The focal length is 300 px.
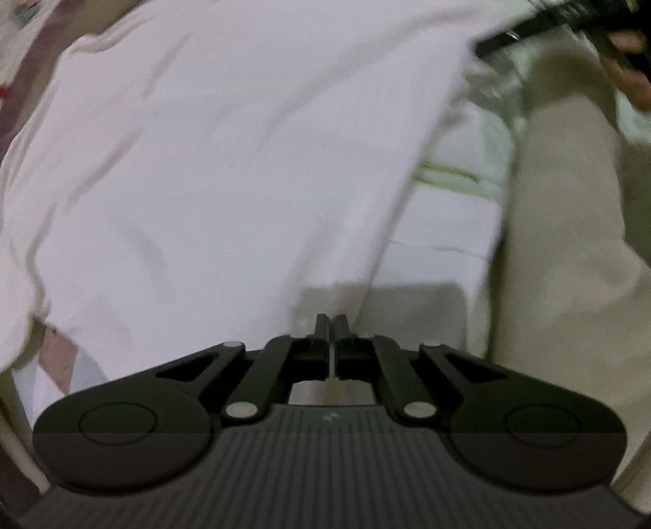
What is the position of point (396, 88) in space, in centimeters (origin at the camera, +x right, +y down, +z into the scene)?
(5.3, -13.3, 21.3)

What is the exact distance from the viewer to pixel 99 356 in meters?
0.176

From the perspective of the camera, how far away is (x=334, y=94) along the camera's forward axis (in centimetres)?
21.7

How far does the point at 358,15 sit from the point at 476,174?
21.9cm

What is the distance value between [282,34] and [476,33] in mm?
205

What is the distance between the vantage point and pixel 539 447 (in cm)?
4.4

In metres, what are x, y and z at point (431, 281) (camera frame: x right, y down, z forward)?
(0.063, 0.016, 0.183)

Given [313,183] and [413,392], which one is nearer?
[413,392]

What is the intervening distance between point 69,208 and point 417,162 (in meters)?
0.303

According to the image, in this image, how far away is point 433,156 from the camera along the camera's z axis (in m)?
0.199

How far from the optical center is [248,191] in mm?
201

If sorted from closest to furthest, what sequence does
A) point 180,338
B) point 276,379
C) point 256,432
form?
1. point 256,432
2. point 276,379
3. point 180,338

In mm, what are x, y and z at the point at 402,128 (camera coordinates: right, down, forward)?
(52, -92, 203)

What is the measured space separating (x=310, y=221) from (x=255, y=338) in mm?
80

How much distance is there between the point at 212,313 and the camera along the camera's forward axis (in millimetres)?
183

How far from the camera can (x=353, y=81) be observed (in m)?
0.220

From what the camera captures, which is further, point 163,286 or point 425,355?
point 163,286

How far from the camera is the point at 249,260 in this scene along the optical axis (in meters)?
0.190

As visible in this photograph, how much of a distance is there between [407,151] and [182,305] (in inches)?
7.26

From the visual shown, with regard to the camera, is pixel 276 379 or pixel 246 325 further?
pixel 246 325

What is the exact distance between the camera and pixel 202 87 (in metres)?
0.229

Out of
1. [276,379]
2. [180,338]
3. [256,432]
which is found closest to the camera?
[256,432]
